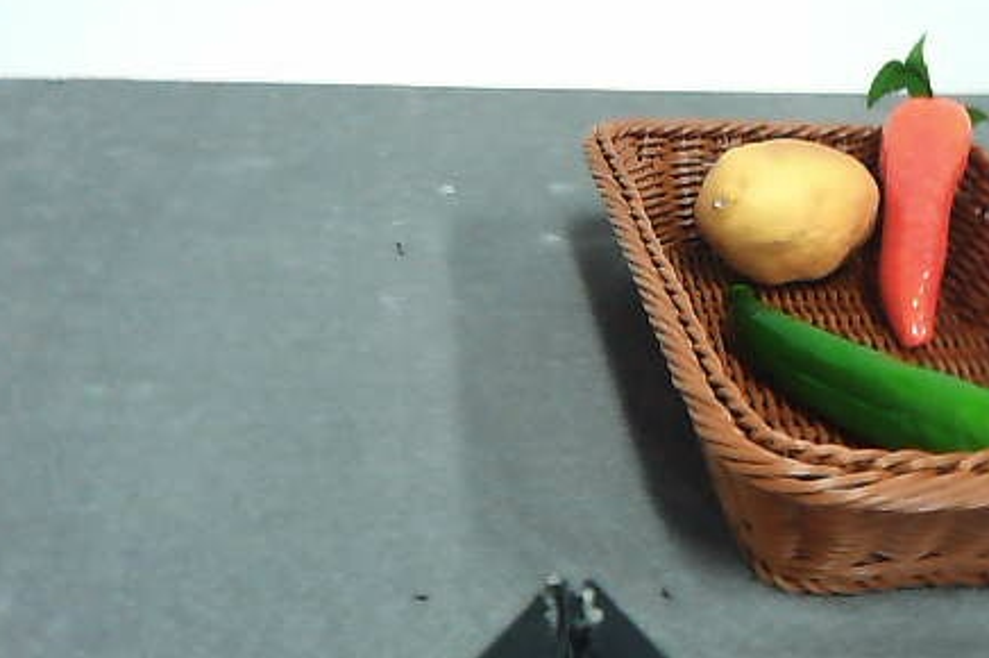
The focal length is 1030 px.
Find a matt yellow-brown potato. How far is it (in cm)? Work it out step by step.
Pixel: (788, 207)
Opposite edges: (692, 212), (878, 212)
Apparent size = 878 - 692 = 186 px
Real size: about 8.2 cm
Distance from the camera = focal length * real size / apparent size = 1030 * 8.2 / 186 = 45.4 cm
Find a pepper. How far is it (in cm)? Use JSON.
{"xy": [878, 384], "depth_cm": 35.2}
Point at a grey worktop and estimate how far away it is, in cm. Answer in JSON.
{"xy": [196, 409], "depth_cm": 37.7}
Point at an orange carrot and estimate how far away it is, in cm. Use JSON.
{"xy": [919, 212], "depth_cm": 45.2}
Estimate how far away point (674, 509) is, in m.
0.350
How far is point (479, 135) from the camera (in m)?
0.656
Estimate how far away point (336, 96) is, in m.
0.699
